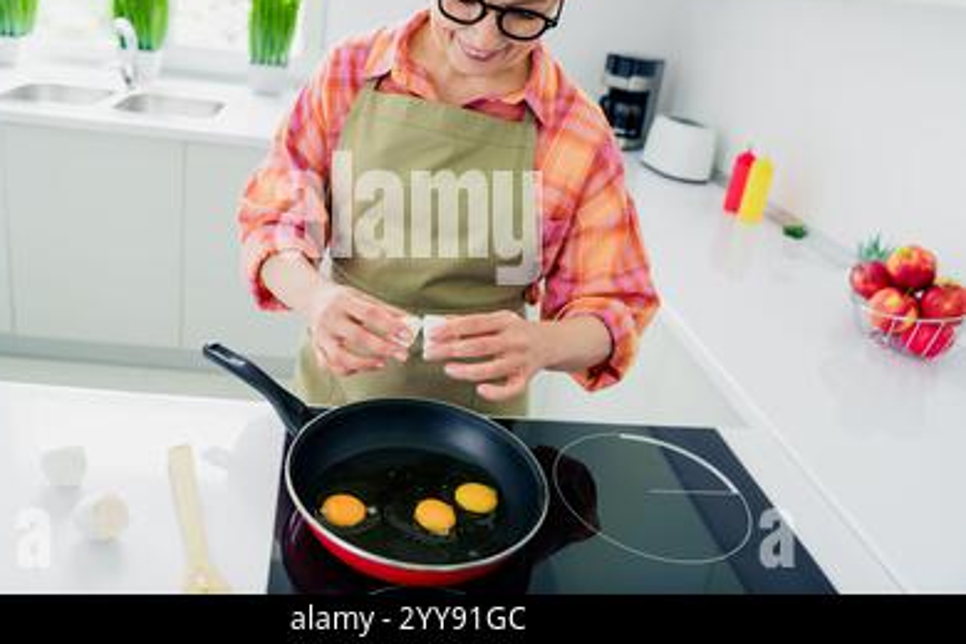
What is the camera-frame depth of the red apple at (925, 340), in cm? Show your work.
Edges: (900, 340), (955, 340)
Real span across the line of sight: about 9.7 cm
Apparent span = 955 - 900 = 55 px
Focal length: about 800 px
Distance = focal length * real span / apparent span = 800 * 9.7 / 55 = 141.1 cm
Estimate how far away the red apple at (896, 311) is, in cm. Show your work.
Edges: (867, 311), (917, 311)
Real span across the line of sight: about 8.9 cm
Apparent span = 917 - 867 = 50 px
Distance = focal length * real span / apparent span = 800 * 8.9 / 50 = 142.4 cm
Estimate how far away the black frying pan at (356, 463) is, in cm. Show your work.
Edges: (215, 364), (529, 448)
Real span across the line of sight: about 35.8 cm
Apparent span = sqrt((529 - 215)^2 + (448 - 364)^2) = 325 px
Distance = focal length * real span / apparent span = 800 * 35.8 / 325 = 88.1 cm
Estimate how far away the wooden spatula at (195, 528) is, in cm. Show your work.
Edges: (170, 447), (208, 594)
Real span across the line of sight: about 14.6 cm
Apparent span = sqrt((208 - 170)^2 + (594 - 447)^2) = 152 px
Distance = focal length * real span / apparent span = 800 * 14.6 / 152 = 76.8 cm
